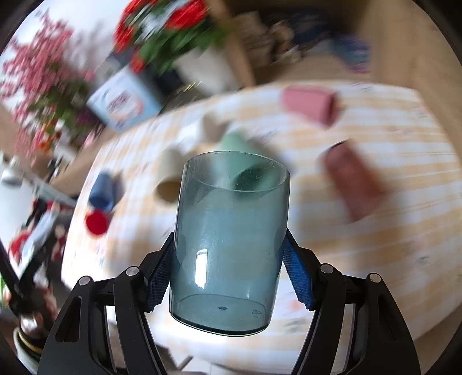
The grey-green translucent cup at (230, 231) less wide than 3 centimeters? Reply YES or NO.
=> NO
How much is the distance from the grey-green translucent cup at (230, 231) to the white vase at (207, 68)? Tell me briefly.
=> 45.3 centimeters
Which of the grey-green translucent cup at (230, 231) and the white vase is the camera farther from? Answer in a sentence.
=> The white vase is farther.
